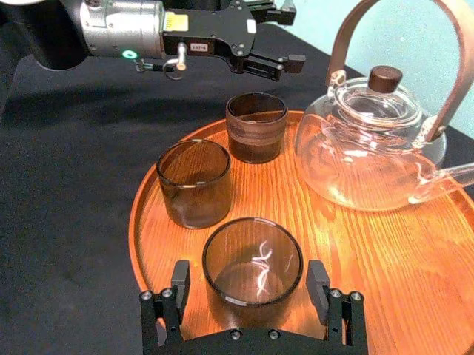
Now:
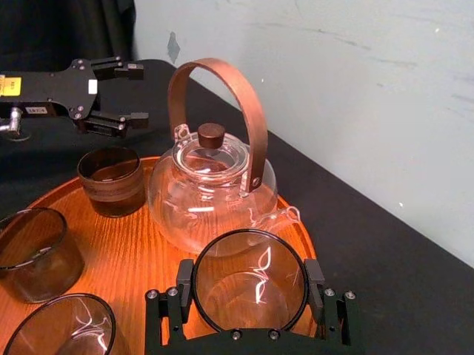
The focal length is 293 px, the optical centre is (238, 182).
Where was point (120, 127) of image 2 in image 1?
[279, 67]
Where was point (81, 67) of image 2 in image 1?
[239, 7]
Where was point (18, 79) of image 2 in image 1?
[185, 16]
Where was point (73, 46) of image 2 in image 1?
hidden
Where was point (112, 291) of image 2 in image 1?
hidden
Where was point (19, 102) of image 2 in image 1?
[187, 37]
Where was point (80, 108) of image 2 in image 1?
[241, 45]
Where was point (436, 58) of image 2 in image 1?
out of view
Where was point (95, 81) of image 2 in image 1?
[253, 21]
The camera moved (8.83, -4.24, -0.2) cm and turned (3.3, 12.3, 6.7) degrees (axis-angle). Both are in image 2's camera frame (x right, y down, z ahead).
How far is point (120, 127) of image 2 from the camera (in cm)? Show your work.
In image 1: (279, 67)
Lens distortion: small
Without the rotation = (279, 67) rotated by (-3.3, -12.3, -6.7) degrees = (203, 86)
Shift in x = 203 - 120 = 83 px
Pixels from centre = 203 - 238 = -35 px
Depth = (focal length * move right - pixels from centre * move ahead) / shift = (293 * 8.83 - (-35) * (-0.2)) / 83 = (2587.19 - 7) / 83 = 2580.19 / 83 = 31.1 cm
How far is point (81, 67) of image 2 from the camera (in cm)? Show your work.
In image 1: (239, 7)
Lens distortion: small
Without the rotation = (239, 7) rotated by (-3.3, -12.3, -6.7) degrees = (157, 29)
Shift in x = 157 - 81 = 76 px
Pixels from centre = 157 - 238 = -81 px
Depth = (focal length * move right - pixels from centre * move ahead) / shift = (293 * 8.83 - (-81) * (-0.2)) / 76 = (2587.19 - 16.2) / 76 = 2570.99 / 76 = 33.8 cm
